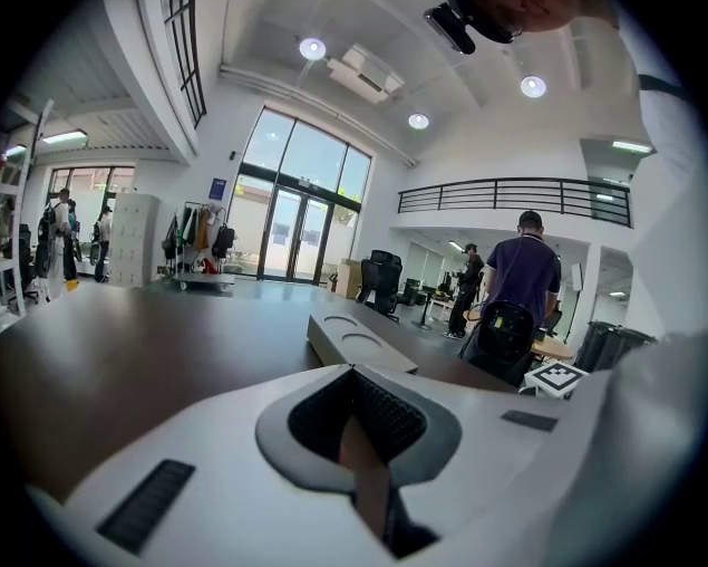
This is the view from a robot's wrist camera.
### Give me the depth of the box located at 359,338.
0.35 meters

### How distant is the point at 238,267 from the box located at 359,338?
4.51 meters

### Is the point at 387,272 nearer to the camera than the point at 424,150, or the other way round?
the point at 387,272

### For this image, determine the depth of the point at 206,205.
2.65 meters

